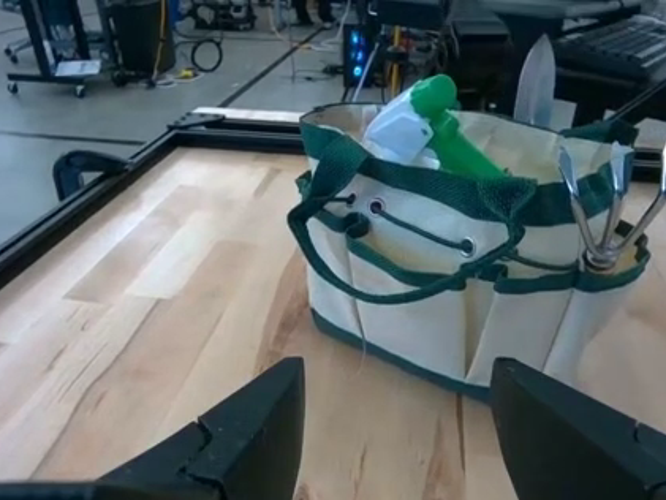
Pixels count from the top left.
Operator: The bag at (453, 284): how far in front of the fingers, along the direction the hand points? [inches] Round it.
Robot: 6 in
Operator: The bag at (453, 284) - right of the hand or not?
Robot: yes
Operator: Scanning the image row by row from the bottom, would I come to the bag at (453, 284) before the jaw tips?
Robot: no
